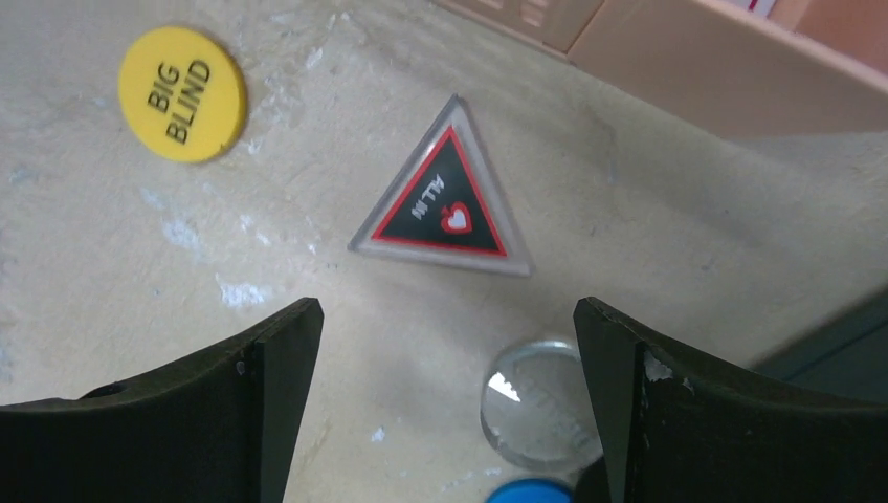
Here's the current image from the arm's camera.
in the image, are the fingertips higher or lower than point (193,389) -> higher
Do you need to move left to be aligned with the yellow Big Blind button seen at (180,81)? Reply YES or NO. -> YES
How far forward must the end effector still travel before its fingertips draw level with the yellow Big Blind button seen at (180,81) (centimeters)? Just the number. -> 8.0
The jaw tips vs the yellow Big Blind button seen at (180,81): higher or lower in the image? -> lower
